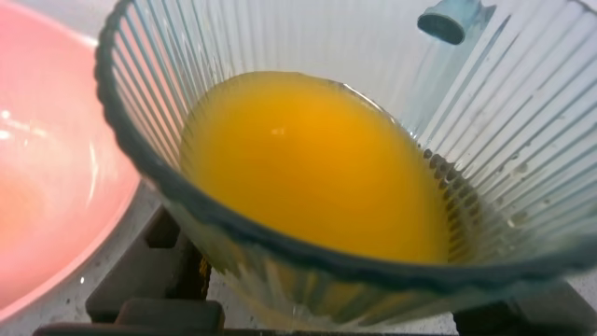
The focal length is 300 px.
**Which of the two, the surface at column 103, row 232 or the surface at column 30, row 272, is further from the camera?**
I'd go with the surface at column 30, row 272.

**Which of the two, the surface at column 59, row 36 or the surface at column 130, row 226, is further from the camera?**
I'd go with the surface at column 130, row 226.

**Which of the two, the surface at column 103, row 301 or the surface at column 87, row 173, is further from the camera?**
I'd go with the surface at column 87, row 173.

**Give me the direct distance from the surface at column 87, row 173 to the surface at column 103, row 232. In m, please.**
About 0.063 metres apart.

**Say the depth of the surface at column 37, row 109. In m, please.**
It's roughly 0.153 metres from the lens.

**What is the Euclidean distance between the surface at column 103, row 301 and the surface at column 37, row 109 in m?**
Around 0.141 metres.

